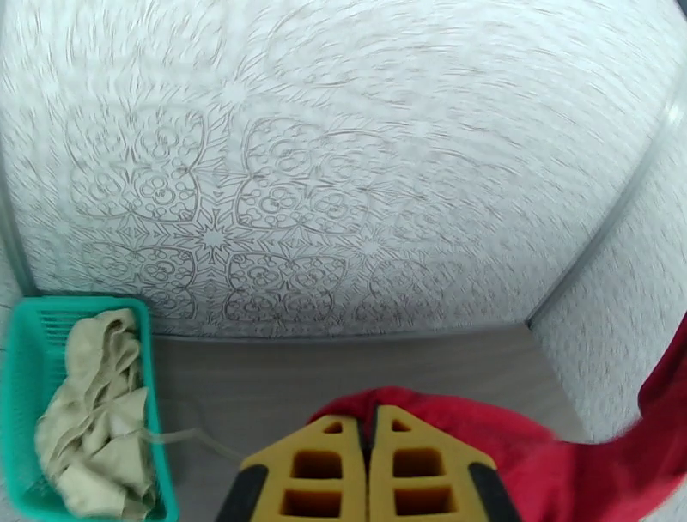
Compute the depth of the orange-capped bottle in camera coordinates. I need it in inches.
This image doesn't seem to have an orange-capped bottle in it.

what is distance of the cream garment to the camera
I need it in inches.
12.9 inches, roughly.

